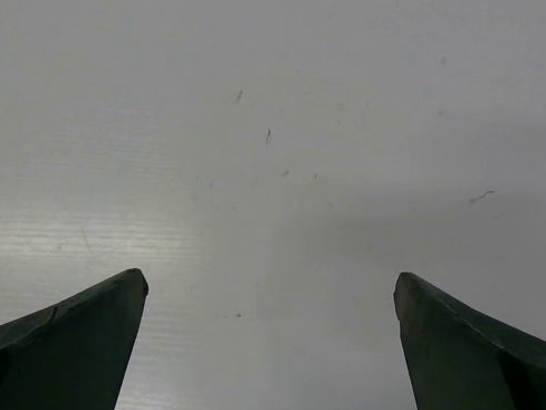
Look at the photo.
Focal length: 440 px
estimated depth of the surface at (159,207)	30.0 centimetres
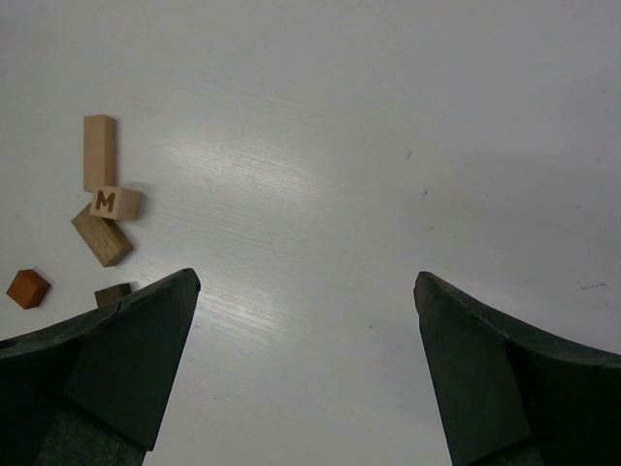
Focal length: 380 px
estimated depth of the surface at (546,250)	30.9 centimetres
